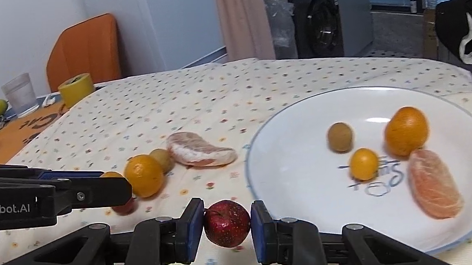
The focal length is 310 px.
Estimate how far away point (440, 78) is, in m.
0.346
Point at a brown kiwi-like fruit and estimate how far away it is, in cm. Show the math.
Location: (340, 137)
Endpoints: (340, 122), (340, 153)
Apparent size = 153 - 122 = 31 px
True size ~ 2.8 cm
Depth = focal length * true size / apparent size = 310 * 2.8 / 31 = 28.0 cm
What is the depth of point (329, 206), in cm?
21.6
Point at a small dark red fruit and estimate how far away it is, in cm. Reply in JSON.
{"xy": [227, 223], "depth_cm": 12.5}
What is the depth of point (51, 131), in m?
0.482
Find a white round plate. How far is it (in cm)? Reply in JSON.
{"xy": [283, 182], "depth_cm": 23.7}
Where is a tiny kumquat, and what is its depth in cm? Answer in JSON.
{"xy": [364, 164], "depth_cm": 21.8}
